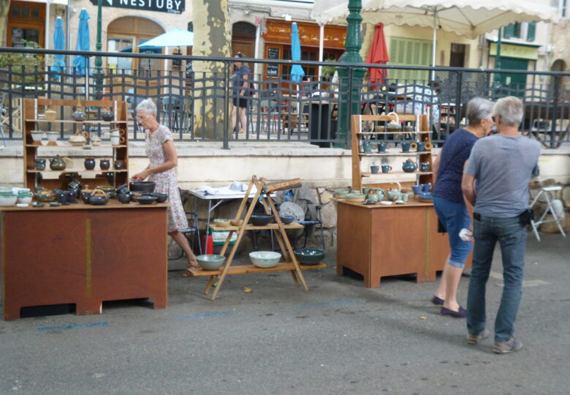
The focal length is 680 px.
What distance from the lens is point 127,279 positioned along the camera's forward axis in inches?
230

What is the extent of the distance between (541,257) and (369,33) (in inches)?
643

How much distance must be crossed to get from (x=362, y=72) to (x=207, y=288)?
4.18 metres

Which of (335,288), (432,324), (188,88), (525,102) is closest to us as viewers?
(432,324)

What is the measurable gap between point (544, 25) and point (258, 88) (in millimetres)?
22505

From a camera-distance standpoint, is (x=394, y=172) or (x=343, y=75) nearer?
(x=394, y=172)

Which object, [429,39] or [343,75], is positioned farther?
[429,39]

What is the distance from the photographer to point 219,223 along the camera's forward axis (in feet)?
21.1

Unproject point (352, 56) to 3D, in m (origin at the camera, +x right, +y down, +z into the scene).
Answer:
(0.95, -1.99, 9.57)

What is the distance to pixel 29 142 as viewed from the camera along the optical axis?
22.7 feet

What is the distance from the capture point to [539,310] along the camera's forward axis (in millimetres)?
6129

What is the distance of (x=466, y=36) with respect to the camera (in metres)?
17.3

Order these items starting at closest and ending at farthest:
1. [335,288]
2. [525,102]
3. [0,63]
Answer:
[335,288] → [525,102] → [0,63]

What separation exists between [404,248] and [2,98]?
524cm

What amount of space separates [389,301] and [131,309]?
238cm

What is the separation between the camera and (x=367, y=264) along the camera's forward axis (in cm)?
686

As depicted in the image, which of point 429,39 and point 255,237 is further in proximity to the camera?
point 429,39

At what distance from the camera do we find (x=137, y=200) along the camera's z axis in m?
5.93

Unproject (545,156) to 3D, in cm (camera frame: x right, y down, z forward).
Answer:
(394, -61, 1024)

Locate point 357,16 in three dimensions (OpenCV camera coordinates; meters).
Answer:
(1.02, -2.55, 9.55)

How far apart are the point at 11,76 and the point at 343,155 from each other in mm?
4131

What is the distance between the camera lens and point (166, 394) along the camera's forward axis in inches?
163

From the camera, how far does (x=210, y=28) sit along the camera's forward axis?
11812 mm
